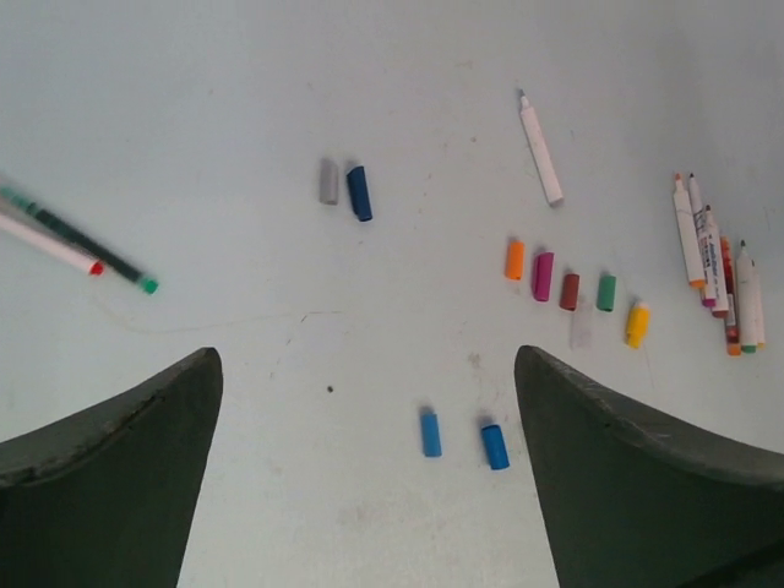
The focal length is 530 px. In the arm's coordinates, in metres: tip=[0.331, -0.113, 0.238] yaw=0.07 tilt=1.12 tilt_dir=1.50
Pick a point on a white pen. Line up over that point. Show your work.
White pen: pixel (531, 121)
Where the gripper would land: (279, 389)
Error right in the image ≈ 0.209 m
Error up in the image ≈ 0.235 m
Image right, in the arm's axes = (cos(yaw), sin(yaw)) = (cos(0.07), sin(0.07)) = (0.998, 0.070)
Image up, in the arm's axes = (-sin(yaw), cos(yaw)) = (-0.070, 0.998)
Move = error right * image right + error up * image up = 0.209 * (0.998, 0.070) + 0.235 * (-0.070, 0.998) = (0.192, 0.249) m
Goal = tip + move = (0.331, -0.113) + (0.192, 0.249) = (0.523, 0.136) m
Length of the move = sqrt(0.192^2 + 0.249^2) = 0.314 m
Already lined up (within 0.02 m)? 0.314 >= 0.02, so no
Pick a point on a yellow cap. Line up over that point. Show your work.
Yellow cap: pixel (638, 319)
Where the gripper would land: (279, 389)
Error right in the image ≈ 0.305 m
Error up in the image ≈ 0.063 m
Image right, in the arm's axes = (cos(yaw), sin(yaw)) = (cos(0.07), sin(0.07)) = (0.998, 0.070)
Image up, in the arm's axes = (-sin(yaw), cos(yaw)) = (-0.070, 0.998)
Move = error right * image right + error up * image up = 0.305 * (0.998, 0.070) + 0.063 * (-0.070, 0.998) = (0.300, 0.084) m
Goal = tip + move = (0.331, -0.113) + (0.300, 0.084) = (0.631, -0.029) m
Length of the move = sqrt(0.300^2 + 0.084^2) = 0.312 m
Already lined up (within 0.02 m)? 0.312 >= 0.02, so no
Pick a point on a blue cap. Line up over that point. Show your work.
Blue cap: pixel (490, 431)
Where the gripper would land: (279, 389)
Error right in the image ≈ 0.157 m
Error up in the image ≈ -0.030 m
Image right, in the arm's axes = (cos(yaw), sin(yaw)) = (cos(0.07), sin(0.07)) = (0.998, 0.070)
Image up, in the arm's axes = (-sin(yaw), cos(yaw)) = (-0.070, 0.998)
Move = error right * image right + error up * image up = 0.157 * (0.998, 0.070) + (-0.030) * (-0.070, 0.998) = (0.159, -0.019) m
Goal = tip + move = (0.331, -0.113) + (0.159, -0.019) = (0.490, -0.132) m
Length of the move = sqrt(0.159^2 + (-0.019)^2) = 0.160 m
Already lined up (within 0.02 m)? 0.160 >= 0.02, so no
